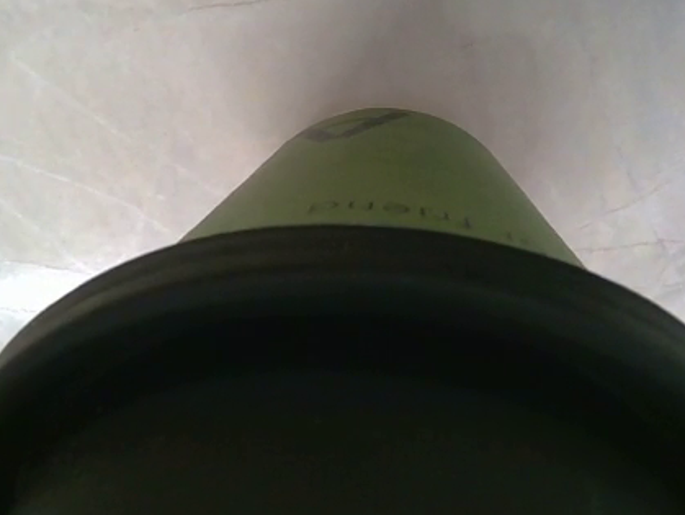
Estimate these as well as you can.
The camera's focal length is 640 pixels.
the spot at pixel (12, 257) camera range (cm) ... 19
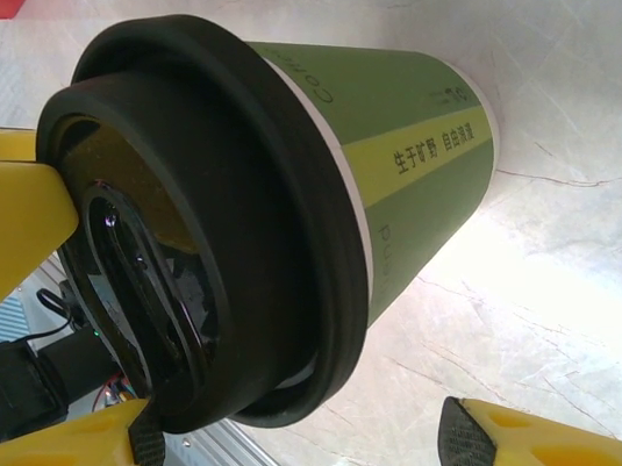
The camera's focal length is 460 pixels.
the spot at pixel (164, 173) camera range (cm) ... 7
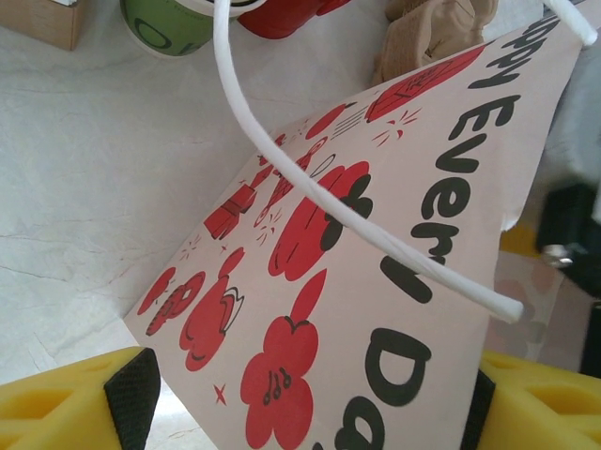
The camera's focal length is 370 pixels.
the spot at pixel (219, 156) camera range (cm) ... 32
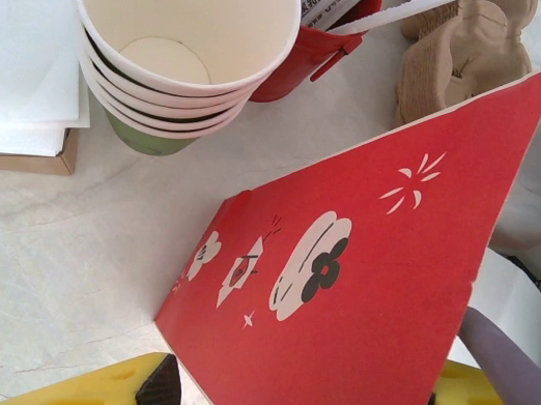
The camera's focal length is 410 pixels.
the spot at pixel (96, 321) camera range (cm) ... 29
